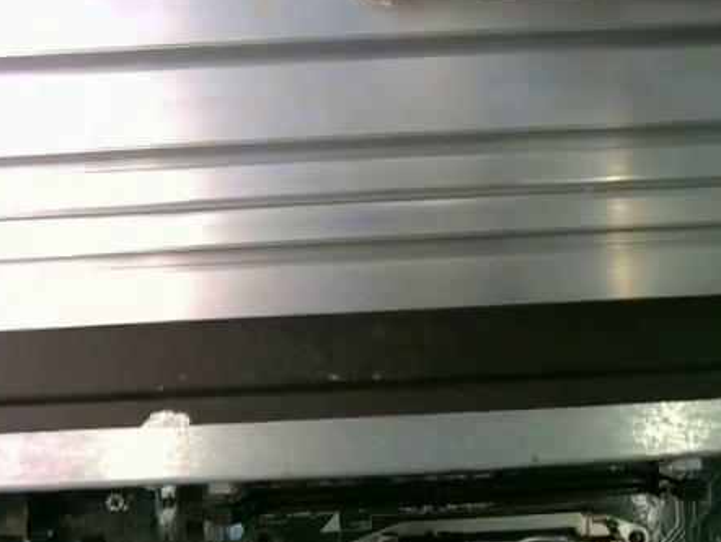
**Question:** Quick one: depth of pixel 271,521? Reply in plain English.
**Answer:** The depth is 21.6 centimeters.

**Question:** How far is pixel 142,90 from where the picture was taken? Reply in plain English.
**Answer:** It's about 26.0 centimeters away.

**Question:** Range to pixel 575,106? Reply in plain English.
**Answer:** Depth: 25.1 centimeters.

**Question:** What depth does the camera see pixel 18,299 at? Reply in plain English.
**Answer:** 25.8 centimeters from the camera.

**Question:** What is the distance between the camera and pixel 620,229? Reply in plain English.
**Answer:** About 25.1 centimeters.

**Question:** If you stretched a string from pixel 575,106 straight to pixel 18,299, how long would it be? Reply in plain English.
**Answer:** It comes to 23.0 centimeters.

**Question:** i need the depth for pixel 82,162
Reply in plain English.
**Answer:** Roughly 26.1 centimeters from the viewpoint.

